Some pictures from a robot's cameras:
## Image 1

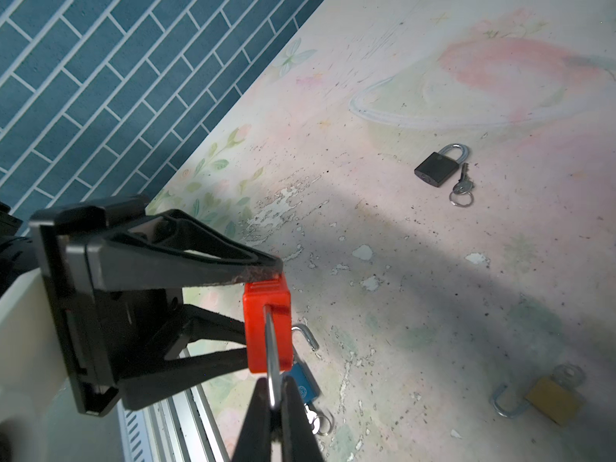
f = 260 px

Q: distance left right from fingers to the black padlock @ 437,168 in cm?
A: Approximately 18 cm to the right.
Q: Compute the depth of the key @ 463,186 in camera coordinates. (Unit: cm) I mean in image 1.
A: I'd estimate 27 cm.
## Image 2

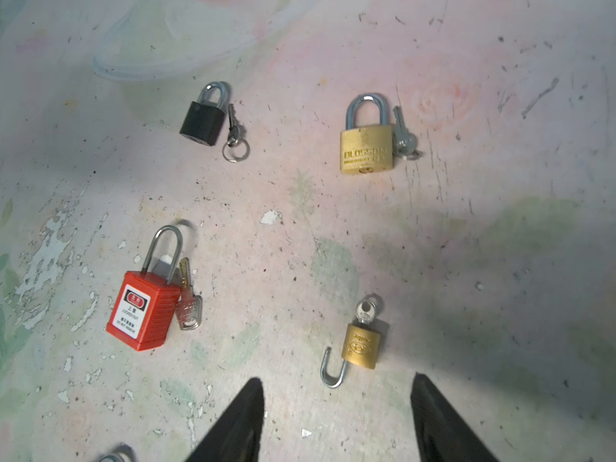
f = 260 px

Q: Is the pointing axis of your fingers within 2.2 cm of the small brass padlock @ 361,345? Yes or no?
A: no
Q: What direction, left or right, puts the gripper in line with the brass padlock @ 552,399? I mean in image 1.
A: My answer: right.
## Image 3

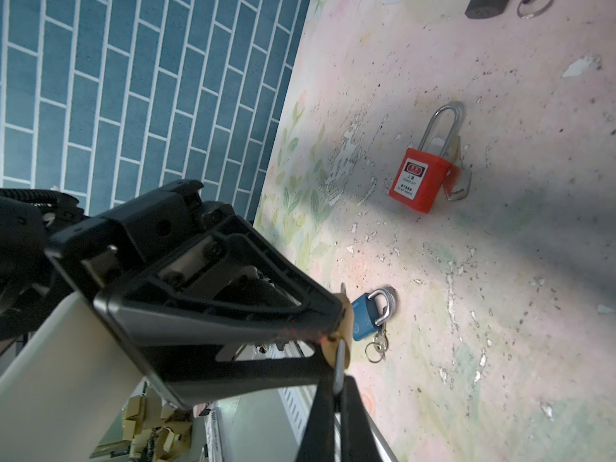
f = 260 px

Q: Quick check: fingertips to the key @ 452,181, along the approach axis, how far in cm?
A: That'd be 16 cm.
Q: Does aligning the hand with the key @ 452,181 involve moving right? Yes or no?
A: yes
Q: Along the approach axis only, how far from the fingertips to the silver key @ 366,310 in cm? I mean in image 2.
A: 7 cm forward.
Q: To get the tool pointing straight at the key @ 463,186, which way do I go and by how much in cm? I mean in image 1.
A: You'd go 20 cm to the right and 2 cm up.
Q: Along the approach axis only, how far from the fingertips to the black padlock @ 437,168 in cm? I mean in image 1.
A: That'd be 22 cm.
